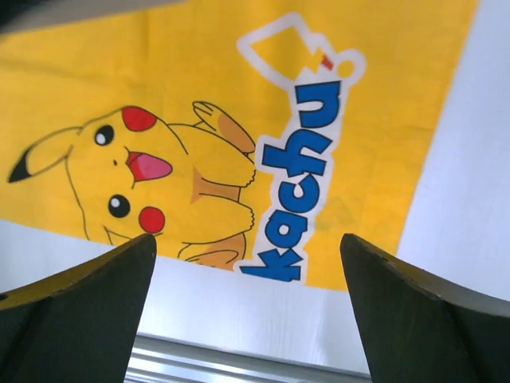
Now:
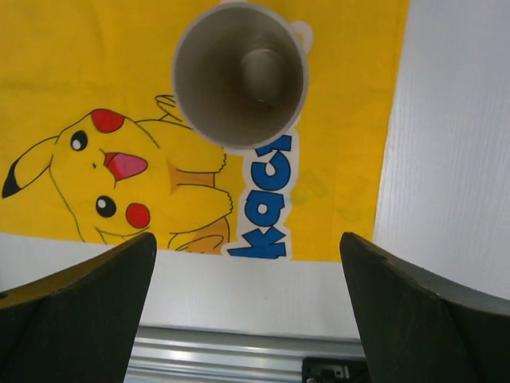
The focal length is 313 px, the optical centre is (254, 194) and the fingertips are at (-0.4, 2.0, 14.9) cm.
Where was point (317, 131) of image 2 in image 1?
[353, 160]
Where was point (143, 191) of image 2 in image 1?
[161, 196]
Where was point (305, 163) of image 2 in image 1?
[335, 189]
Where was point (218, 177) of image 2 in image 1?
[244, 192]
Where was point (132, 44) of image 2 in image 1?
[179, 46]
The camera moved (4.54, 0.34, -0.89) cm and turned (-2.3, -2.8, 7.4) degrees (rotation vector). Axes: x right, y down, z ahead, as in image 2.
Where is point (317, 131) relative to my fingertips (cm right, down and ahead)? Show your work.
In image 1: (353, 160)
Lens distortion: small
Without the rotation = (353, 160) rotated by (2.3, 2.8, -7.4) degrees = (365, 133)
Shift in x = 365 - 317 = 48 px
Pixels from centre = 365 - 254 = 111 px
Depth = (focal length · move right - pixels from centre · move ahead) / shift = (313 · 4.54 - 111 · (-0.89)) / 48 = (1421.02 - (-98.79)) / 48 = 1519.81 / 48 = 31.7 cm
Right of the camera = (x - centre x) · depth / focal length = (317 - 254) · 31.7 / 313 = 6.4 cm
Down from the camera = (y - centre y) · depth / focal length = (131 - 194) · 31.7 / 313 = -6.4 cm
From the fingertips = (right, down, depth) - fingertips = (6.4, -6.4, 31.7) - (-0.4, 2.0, 14.9) = (6.8, -8.4, 16.8) cm
Between the fingers? no
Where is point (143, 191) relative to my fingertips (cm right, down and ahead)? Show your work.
In image 1: (161, 196)
Lens distortion: small
Without the rotation = (161, 196) rotated by (2.3, 2.8, -7.4) degrees = (178, 194)
Shift in x = 178 - 143 = 35 px
Pixels from centre = 178 - 254 = -76 px
Depth = (focal length · move right - pixels from centre · move ahead) / shift = (313 · 4.54 - (-76) · (-0.89)) / 35 = (1421.02 - 67.64) / 35 = 1353.38 / 35 = 38.7 cm
Right of the camera ≈ -13.9 cm
Down from the camera ≈ -0.3 cm
From the fingertips = (right, down, depth) - fingertips = (-13.9, -0.3, 38.7) - (-0.4, 2.0, 14.9) = (-13.5, -2.3, 23.8) cm
Between the fingers? no
